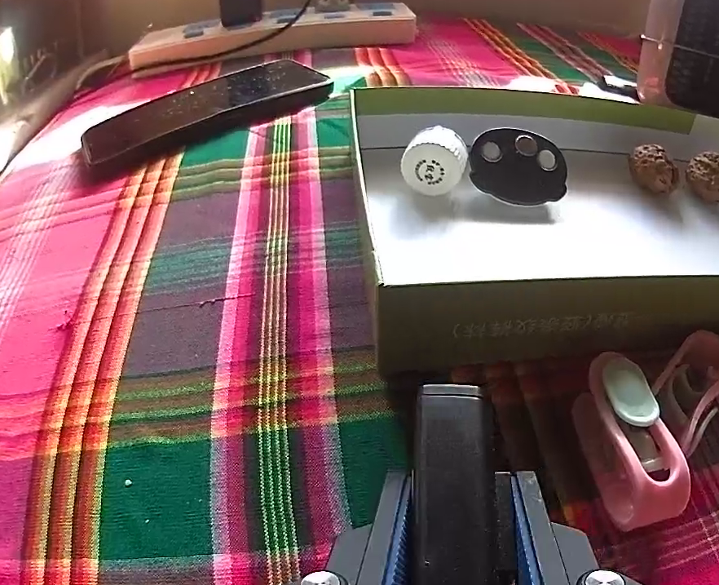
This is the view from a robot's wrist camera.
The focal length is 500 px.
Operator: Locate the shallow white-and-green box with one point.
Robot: column 588, row 303
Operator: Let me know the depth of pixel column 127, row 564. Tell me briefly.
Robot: I'd say 11.4 cm.
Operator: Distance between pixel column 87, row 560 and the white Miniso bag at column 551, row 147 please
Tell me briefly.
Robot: I can't see the white Miniso bag here.
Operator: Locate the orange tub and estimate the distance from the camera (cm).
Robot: I can't answer that: there isn't an orange tub in the photo.
